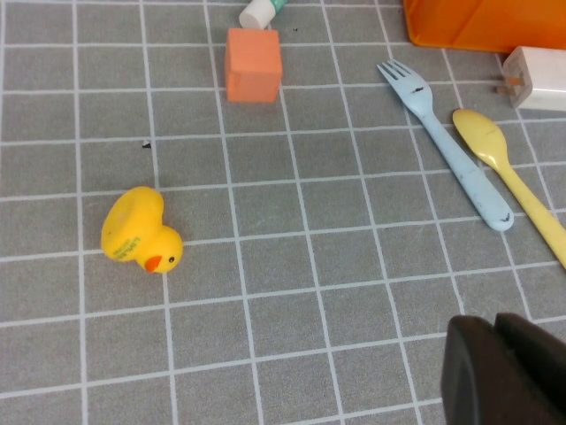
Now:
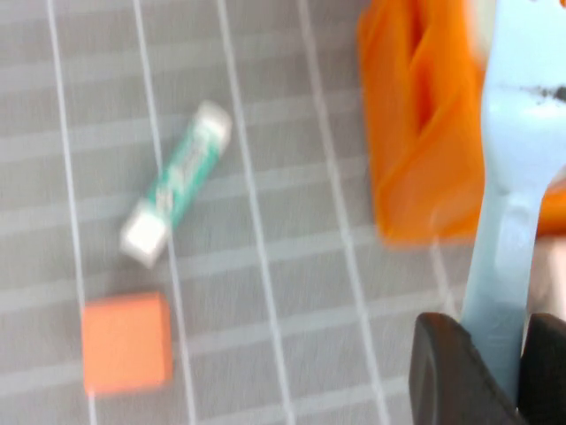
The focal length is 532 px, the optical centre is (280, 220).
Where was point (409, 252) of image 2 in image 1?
[429, 54]
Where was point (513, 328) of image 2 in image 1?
moved
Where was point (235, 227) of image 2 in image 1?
[314, 25]
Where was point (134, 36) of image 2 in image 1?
out of view
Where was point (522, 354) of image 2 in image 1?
on the gripper
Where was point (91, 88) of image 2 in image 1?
out of view
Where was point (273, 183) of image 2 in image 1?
[339, 3]
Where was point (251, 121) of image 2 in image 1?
out of view
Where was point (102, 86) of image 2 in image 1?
out of view
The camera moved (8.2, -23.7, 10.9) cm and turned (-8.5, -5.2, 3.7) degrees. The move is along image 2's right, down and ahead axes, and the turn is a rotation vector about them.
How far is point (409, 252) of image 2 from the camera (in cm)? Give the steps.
Same point in image 1: (429, 54)
Lens distortion: small
Without the rotation = (429, 54) rotated by (8.5, 5.2, -3.7) degrees = (479, -56)
Shift in y = -56 - 252 = -308 px
Pixels from centre = -56 - 220 = -276 px
Depth = (focal length * move down - pixels from centre * move ahead) / shift = (532 * (-23.7) - (-276) * 10.9) / (-308) = (-12608.4 - (-3008.4)) / (-308) = -9600 / (-308) = 31.2 cm
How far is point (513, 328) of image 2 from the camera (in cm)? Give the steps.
Same point in image 1: it moved, so can't triangulate
Estimated depth: about 11.8 cm
